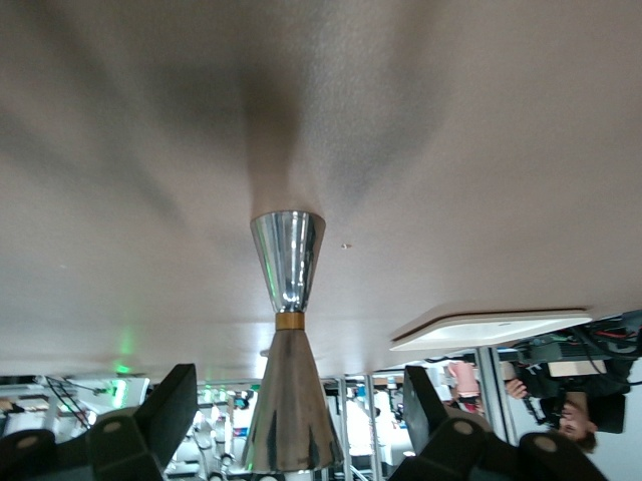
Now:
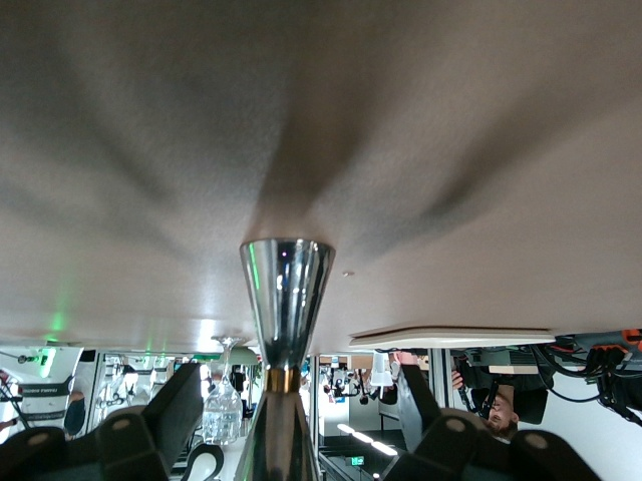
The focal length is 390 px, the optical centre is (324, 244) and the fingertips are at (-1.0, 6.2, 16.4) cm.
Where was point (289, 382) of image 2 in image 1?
[294, 322]
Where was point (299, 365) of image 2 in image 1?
[305, 313]
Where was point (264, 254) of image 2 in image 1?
[267, 225]
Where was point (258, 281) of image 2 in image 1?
[264, 249]
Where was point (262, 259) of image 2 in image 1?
[264, 229]
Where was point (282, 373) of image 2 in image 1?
[288, 314]
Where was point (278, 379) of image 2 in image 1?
[285, 319]
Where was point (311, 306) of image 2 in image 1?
[307, 263]
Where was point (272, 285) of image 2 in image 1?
[275, 248]
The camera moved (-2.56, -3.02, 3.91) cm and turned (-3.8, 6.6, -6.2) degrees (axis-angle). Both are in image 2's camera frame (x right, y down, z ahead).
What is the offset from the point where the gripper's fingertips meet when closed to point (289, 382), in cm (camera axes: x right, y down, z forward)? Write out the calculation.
Match in image 1: (294, 322)
Lens distortion: small
Corrected for the turn = (294, 322) rotated by (3.8, -6.6, 6.2) degrees = (242, 290)
Shift in y = 290 - 382 = -92 px
Pixels from centre = 290 - 244 = 46 px
Depth = (focal length × move down - pixels from centre × move ahead) / shift = (390 × (-3.02) - 46 × 3.91) / (-92) = (-1177.8 - 179.86) / (-92) = -1357.66 / (-92) = 14.8 cm
Right of the camera = (x - centre x) × depth / focal length = (289 - 324) × 14.8 / 390 = -1.3 cm
Down from the camera = (y - centre y) × depth / focal length = (382 - 244) × 14.8 / 390 = 5.2 cm
Offset = (right, down, depth) - fingertips = (-1.3, 5.2, 14.8) - (-1.0, 6.2, 16.4) = (-0.3, -1.0, -1.6) cm
Would closing now pinch that exact spot? maybe
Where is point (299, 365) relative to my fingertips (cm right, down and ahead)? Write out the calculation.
Match in image 1: (305, 313)
Lens distortion: small
Corrected for the turn = (305, 313) rotated by (3.8, -6.6, 6.2) degrees = (254, 282)
Shift in y = 282 - 365 = -83 px
Pixels from centre = 282 - 244 = 38 px
Depth = (focal length × move down - pixels from centre × move ahead) / shift = (390 × (-3.02) - 38 × 3.91) / (-83) = (-1177.8 - 148.58) / (-83) = -1326.38 / (-83) = 16.0 cm
Right of the camera = (x - centre x) × depth / focal length = (299 - 324) × 16.0 / 390 = -1.0 cm
Down from the camera = (y - centre y) × depth / focal length = (365 - 244) × 16.0 / 390 = 5.0 cm
Offset = (right, down, depth) - fingertips = (-1.0, 5.0, 16.0) - (-1.0, 6.2, 16.4) = (0.0, -1.2, -0.4) cm
Would closing now pinch that exact spot? maybe
